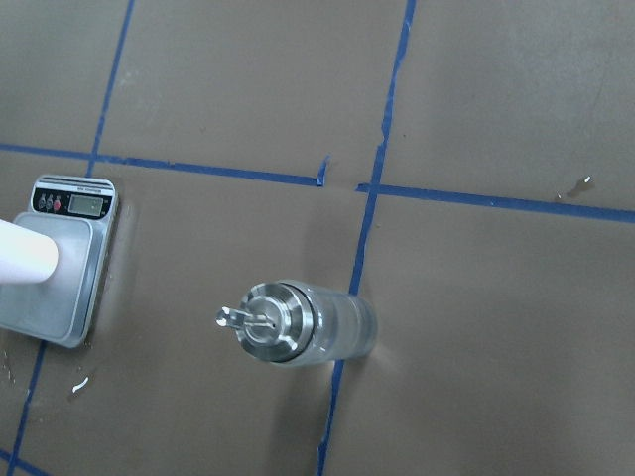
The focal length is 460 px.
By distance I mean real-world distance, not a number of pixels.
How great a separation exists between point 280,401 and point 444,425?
0.526 feet

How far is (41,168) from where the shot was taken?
2.118 ft

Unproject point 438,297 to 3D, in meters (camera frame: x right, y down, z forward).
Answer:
(0.110, 0.056, 0.424)

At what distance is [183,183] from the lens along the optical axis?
55.1 centimetres

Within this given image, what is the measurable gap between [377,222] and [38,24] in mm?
634

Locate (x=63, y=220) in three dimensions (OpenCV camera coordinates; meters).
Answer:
(-0.316, -0.020, 0.566)

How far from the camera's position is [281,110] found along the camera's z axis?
1.705ft

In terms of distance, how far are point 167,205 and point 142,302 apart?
119 mm

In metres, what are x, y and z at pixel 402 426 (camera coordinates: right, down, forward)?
(0.076, 0.172, 0.415)

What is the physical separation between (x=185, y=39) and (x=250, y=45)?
102 millimetres

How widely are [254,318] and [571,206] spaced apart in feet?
0.956

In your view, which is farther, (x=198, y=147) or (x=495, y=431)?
(x=198, y=147)

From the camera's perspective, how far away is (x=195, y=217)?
0.536 m

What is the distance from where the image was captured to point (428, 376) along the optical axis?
0.415 meters

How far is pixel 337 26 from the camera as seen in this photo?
512 millimetres

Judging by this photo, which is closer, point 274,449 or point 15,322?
point 274,449

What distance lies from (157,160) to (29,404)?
1.142 feet

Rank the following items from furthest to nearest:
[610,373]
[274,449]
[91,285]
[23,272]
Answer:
[91,285] → [23,272] → [274,449] → [610,373]

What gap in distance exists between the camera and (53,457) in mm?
549

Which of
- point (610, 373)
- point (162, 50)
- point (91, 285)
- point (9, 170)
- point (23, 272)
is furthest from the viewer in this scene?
point (9, 170)

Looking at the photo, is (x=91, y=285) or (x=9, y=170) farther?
(x=9, y=170)

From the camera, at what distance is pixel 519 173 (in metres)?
0.418

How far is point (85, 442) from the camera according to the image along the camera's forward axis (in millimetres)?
535
